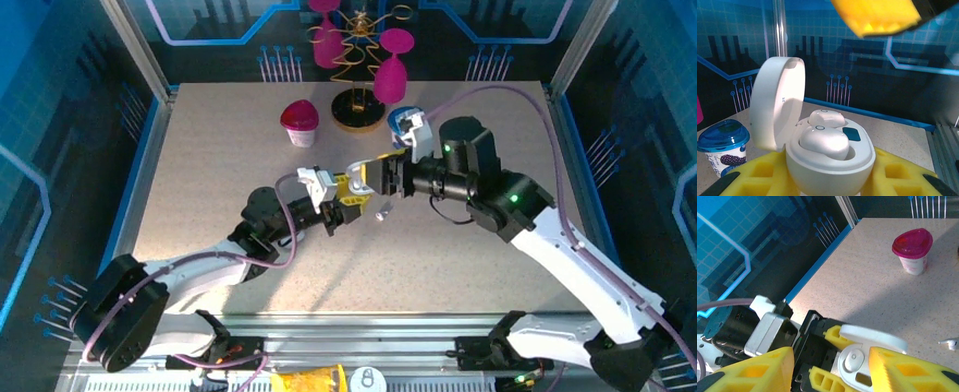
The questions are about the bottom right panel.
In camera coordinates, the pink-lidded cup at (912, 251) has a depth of 40.5 cm.
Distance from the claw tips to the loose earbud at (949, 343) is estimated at 36.2 cm.
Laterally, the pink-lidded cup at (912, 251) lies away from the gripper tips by 20.9 cm right.
